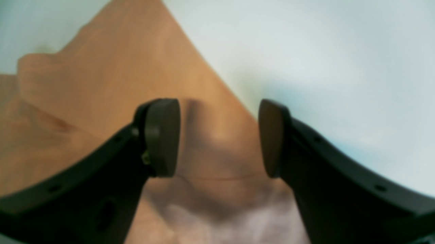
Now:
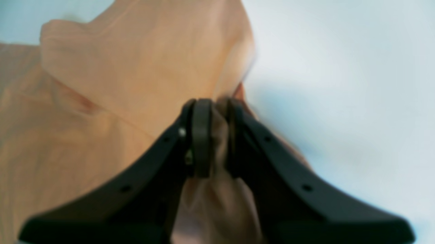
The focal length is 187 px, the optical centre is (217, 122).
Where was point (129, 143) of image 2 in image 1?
hidden
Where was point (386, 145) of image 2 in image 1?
hidden
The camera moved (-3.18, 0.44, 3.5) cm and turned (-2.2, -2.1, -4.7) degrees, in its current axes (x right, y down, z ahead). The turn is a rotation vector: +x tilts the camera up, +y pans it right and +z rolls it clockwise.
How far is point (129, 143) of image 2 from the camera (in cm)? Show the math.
Match in image 1: hidden, so can't triangulate
Depth ≈ 14.7 cm
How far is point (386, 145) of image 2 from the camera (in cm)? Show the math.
Match in image 1: hidden, so can't triangulate
Depth ≈ 11.0 cm
